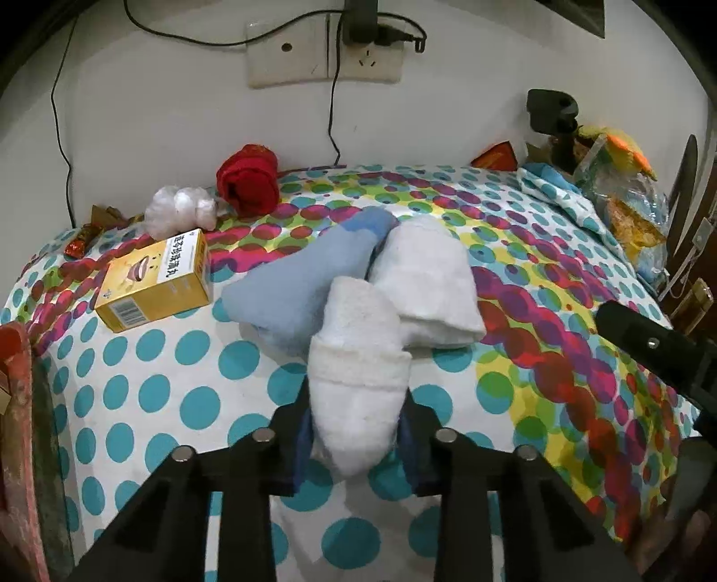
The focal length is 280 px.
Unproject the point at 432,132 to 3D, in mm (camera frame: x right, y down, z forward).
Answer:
(103, -233, 298)

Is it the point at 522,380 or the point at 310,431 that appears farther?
the point at 522,380

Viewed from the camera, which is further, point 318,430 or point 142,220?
point 142,220

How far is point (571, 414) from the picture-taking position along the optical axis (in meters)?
0.115

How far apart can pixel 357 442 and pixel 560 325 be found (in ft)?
0.548

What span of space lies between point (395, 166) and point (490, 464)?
339mm

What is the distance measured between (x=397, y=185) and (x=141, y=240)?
0.929 feet

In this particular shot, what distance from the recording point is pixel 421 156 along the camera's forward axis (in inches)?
12.72

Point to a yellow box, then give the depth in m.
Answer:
(157,282), 0.136 m

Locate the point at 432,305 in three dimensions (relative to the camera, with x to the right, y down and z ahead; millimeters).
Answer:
(36, -2, 122)

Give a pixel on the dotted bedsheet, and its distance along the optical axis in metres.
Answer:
(179, 385), 0.126 metres

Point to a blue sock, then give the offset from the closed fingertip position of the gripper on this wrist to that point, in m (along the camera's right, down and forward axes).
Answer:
(296, 291), offset (-0.025, -0.042, -0.013)

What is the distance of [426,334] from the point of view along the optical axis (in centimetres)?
12.4

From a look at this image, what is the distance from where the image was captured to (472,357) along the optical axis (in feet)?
0.471

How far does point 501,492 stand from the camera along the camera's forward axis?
0.198 ft

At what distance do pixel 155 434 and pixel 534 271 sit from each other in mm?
288

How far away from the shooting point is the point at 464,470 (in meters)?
0.060

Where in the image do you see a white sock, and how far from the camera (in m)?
(359, 372), 0.092 m

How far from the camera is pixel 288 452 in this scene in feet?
0.237

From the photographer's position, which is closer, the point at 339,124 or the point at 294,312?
the point at 294,312

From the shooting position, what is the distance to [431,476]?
0.065 m
